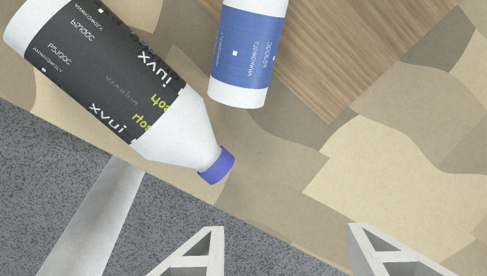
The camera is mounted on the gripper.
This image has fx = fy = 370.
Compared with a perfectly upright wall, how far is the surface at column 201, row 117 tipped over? about 22 degrees
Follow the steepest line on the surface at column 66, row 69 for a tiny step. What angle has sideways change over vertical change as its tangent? about 78 degrees
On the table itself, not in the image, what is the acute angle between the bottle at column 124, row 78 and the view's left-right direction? about 47 degrees
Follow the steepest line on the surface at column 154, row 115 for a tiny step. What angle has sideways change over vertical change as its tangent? about 74 degrees
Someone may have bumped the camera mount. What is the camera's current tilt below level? about 66 degrees
